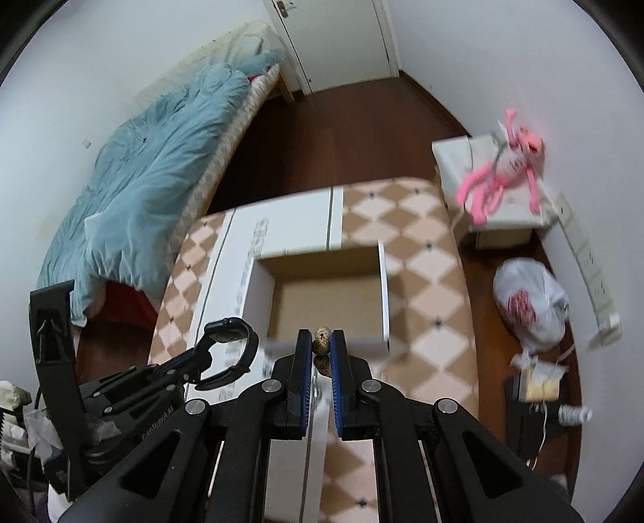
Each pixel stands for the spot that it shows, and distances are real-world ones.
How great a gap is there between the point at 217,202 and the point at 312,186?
2.007ft

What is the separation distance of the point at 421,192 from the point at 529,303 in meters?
0.42

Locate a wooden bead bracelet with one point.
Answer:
(323,334)

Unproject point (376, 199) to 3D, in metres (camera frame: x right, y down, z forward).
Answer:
(0.101, -0.132, 0.422)

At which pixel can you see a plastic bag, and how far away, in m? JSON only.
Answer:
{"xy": [531, 309], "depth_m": 0.454}

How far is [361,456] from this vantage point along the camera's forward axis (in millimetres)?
238

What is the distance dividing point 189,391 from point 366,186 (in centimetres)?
48.9

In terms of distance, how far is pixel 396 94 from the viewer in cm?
151.7

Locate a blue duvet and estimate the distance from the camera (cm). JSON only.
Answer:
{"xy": [145, 172], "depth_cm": 55.5}

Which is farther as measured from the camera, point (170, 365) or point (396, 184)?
point (396, 184)

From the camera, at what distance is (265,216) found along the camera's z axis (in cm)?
48.7

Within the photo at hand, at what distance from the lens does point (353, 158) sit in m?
1.22

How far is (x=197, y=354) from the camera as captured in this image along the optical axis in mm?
189

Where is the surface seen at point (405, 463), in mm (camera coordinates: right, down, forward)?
(22, 47, 46)

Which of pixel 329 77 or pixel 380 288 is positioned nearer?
pixel 380 288

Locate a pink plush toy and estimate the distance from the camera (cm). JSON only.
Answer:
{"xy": [507, 160], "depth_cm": 55.6}

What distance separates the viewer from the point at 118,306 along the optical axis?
0.65 metres

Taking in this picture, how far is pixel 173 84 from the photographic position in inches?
60.11

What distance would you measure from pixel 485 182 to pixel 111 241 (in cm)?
108.1

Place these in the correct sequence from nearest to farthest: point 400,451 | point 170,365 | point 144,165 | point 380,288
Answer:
point 400,451 → point 170,365 → point 380,288 → point 144,165

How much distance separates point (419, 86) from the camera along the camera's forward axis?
1383 mm
